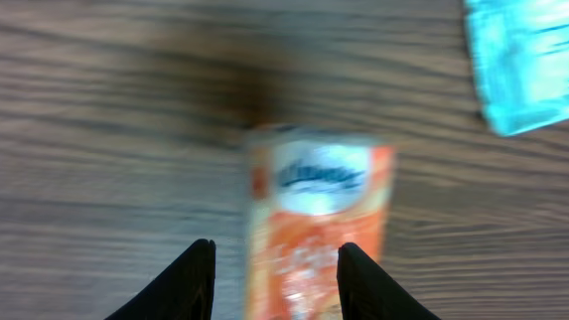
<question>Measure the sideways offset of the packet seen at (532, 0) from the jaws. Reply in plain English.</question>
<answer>The arm's lateral step to align the jaws with the packet seen at (532, 0) is 8.6 cm to the right.</answer>
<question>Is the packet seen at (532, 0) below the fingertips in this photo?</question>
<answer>No.</answer>
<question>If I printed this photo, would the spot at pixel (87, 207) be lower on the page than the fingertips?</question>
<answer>No.</answer>
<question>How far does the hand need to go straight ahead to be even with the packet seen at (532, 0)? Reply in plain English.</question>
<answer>The fingertips would draw level with the packet seen at (532, 0) after a forward move of 4.7 cm.</answer>
